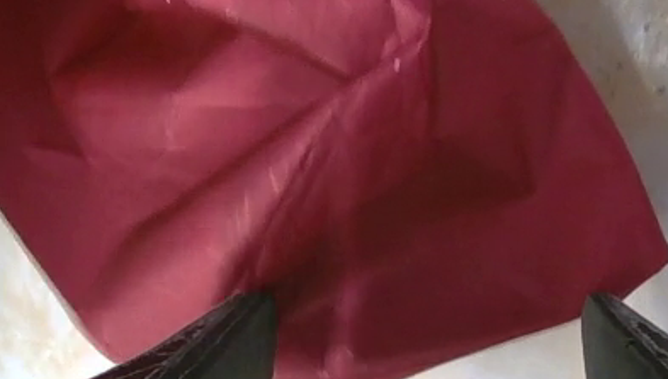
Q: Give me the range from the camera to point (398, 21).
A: 12.9 cm
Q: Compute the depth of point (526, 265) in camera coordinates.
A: 14.9 cm
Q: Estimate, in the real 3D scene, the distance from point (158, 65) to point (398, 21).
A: 7.1 cm
